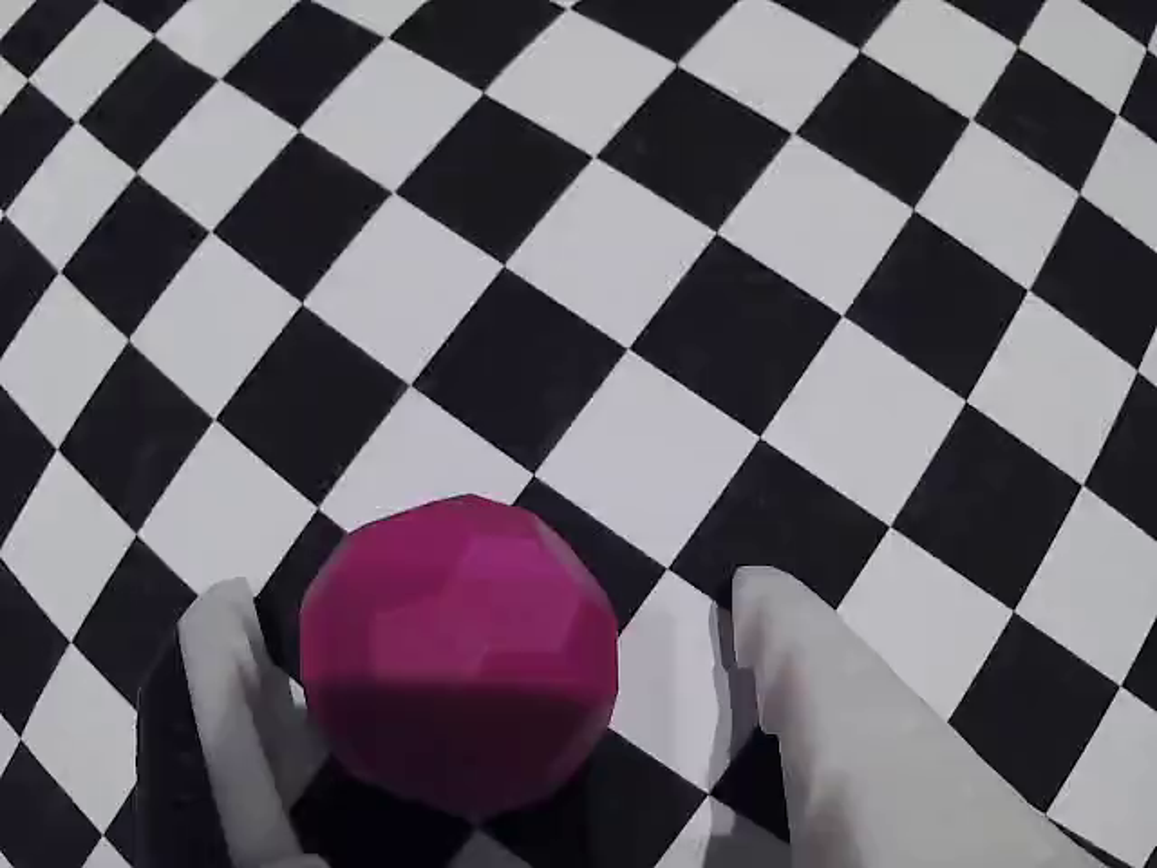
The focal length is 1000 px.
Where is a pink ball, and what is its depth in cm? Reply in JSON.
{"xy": [458, 655], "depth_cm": 8.6}
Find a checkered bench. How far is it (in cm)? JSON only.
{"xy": [597, 235], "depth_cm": 13.1}
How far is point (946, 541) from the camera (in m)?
0.122
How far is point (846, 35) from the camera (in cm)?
14.1
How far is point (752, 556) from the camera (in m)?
0.121
